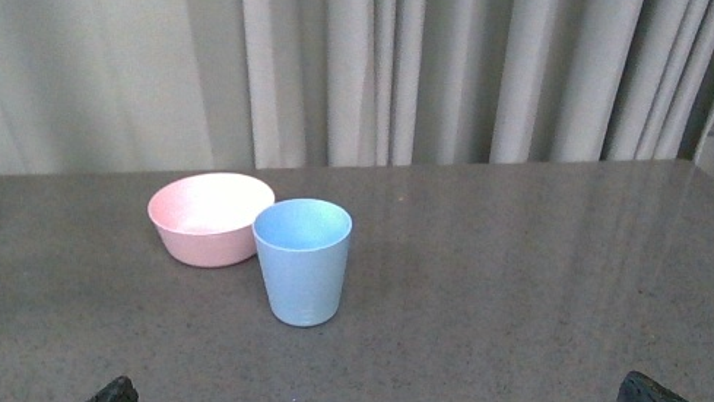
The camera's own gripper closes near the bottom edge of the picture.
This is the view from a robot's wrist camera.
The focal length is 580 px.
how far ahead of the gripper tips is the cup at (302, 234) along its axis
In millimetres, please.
359
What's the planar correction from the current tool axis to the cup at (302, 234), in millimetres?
30 left, then 157 down
